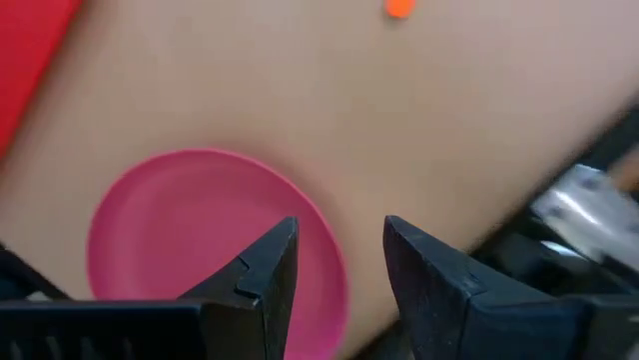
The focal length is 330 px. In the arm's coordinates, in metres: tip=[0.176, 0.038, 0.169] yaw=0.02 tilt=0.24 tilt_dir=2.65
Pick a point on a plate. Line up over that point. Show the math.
Plate: at (200, 240)
Going straight down, the gripper lands at: (374, 151)
Error right in the image ≈ -0.169 m
Error up in the image ≈ -0.094 m
Image right, in the arm's axes = (cos(yaw), sin(yaw)) = (cos(0.02), sin(0.02)) = (1.000, 0.020)
Image up, in the arm's axes = (-sin(yaw), cos(yaw)) = (-0.020, 1.000)
Move = error right × image right + error up × image up = -0.169 × (1.000, 0.020) + (-0.094) × (-0.020, 1.000) = (-0.167, -0.097) m
New position = tip + move = (0.176, 0.038) + (-0.167, -0.097) = (0.009, -0.059) m
Distance to move = √((-0.167)² + (-0.097)²) = 0.193 m
Lined up already (within 0.02 m)? 0.193 ≥ 0.02, so no
